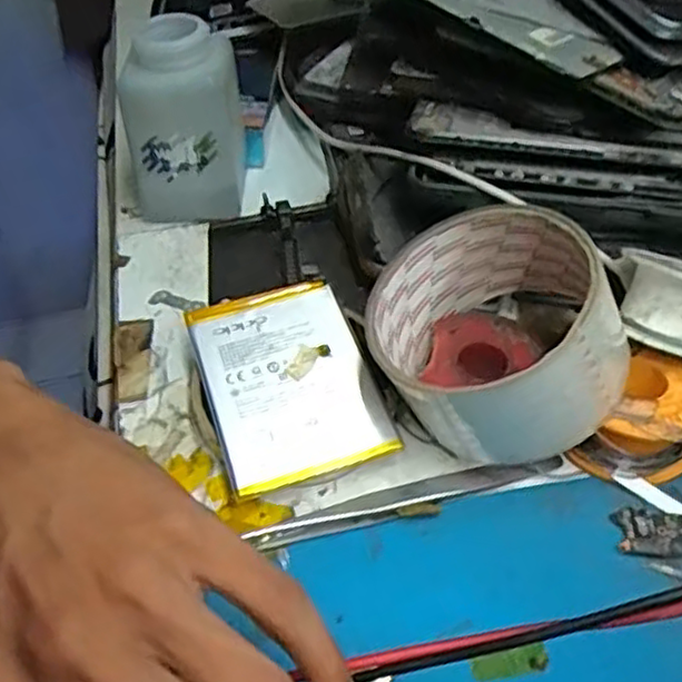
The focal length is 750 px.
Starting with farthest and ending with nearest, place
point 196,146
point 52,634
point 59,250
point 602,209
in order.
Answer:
point 59,250
point 196,146
point 602,209
point 52,634

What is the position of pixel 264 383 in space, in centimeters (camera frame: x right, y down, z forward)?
(-3.0, 1.6, 29.3)

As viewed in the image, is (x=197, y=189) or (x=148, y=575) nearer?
(x=148, y=575)

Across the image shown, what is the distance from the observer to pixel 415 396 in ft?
0.918

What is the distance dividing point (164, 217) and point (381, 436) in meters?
0.190

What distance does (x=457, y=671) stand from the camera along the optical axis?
0.238 m

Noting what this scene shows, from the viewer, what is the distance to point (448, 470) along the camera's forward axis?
11.31 inches

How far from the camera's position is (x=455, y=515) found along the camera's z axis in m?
0.274

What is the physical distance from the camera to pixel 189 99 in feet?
1.103

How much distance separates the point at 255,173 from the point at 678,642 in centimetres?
31.1

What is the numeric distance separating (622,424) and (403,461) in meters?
0.079

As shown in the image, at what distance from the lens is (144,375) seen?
1.055 ft

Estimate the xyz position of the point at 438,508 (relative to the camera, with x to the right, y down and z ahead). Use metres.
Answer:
(0.035, 0.060, 0.274)

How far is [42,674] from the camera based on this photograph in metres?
0.164

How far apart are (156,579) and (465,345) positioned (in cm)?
15.8

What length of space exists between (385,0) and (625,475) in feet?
0.824

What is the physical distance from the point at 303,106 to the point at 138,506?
31.7 centimetres

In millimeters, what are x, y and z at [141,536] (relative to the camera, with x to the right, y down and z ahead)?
(-50, 49, 187)

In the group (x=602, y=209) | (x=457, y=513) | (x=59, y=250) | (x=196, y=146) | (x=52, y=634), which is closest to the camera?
(x=52, y=634)

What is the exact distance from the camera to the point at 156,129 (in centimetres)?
35.1

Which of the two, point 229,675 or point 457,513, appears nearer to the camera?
point 229,675

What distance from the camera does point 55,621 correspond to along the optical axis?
0.546ft

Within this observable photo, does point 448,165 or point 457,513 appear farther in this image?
point 448,165
